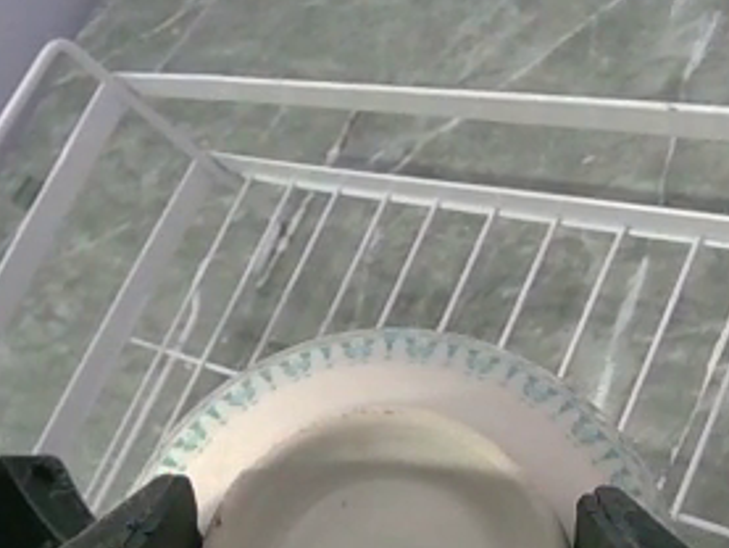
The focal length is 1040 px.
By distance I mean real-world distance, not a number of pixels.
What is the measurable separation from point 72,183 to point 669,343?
0.797 feet

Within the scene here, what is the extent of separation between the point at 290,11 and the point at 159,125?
0.528 ft

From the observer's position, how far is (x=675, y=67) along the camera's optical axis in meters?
0.412

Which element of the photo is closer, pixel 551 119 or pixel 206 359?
pixel 551 119

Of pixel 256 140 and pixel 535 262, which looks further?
pixel 256 140

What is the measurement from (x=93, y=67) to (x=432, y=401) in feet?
1.006

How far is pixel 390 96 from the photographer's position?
1.094 ft

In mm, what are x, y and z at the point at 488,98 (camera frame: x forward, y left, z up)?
(306, -36, 50)

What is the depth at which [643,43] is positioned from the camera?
428mm

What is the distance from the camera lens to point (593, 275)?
38.8 cm

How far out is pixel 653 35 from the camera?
42.6 centimetres

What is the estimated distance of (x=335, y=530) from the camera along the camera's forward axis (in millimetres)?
144

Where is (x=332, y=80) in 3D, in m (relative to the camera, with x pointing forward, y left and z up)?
(0.533, 0.015, 0.096)

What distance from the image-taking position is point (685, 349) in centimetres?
35.2

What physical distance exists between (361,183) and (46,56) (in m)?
0.128

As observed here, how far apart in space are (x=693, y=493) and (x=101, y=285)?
351 millimetres

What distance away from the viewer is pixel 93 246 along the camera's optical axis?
1.933ft

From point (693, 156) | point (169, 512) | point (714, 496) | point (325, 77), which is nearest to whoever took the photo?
point (169, 512)

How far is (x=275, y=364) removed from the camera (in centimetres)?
17.3

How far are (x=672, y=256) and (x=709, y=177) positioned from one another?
0.034m

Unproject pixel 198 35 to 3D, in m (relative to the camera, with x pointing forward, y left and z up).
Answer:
(0.625, 0.095, 0.137)

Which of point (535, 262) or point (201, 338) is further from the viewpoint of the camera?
point (201, 338)

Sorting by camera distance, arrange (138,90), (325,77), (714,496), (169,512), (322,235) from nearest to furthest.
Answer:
(169,512) → (714,496) → (138,90) → (322,235) → (325,77)
